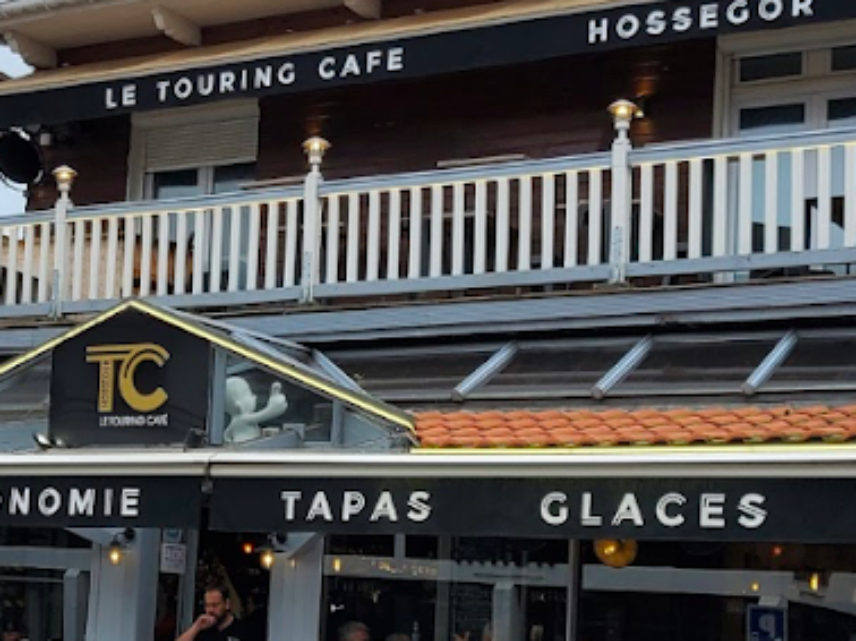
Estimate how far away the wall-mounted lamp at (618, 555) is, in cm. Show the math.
Edges: (594, 552), (637, 552)
Physical span ≈ 26.0 cm
Span in pixels = 637 − 594 = 43 px
Focal length ≈ 1800 px
Distance = focal length × physical span / span in pixels = 1800 × 26.0 / 43 = 1088.4 cm
